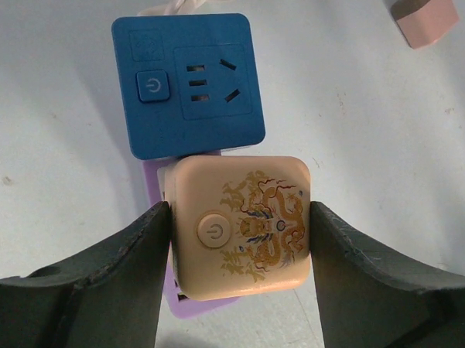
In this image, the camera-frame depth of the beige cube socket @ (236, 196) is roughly 12.8 centimetres.
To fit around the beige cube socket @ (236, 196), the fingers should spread 5.3 centimetres.
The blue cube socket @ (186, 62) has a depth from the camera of 14.1 centimetres.
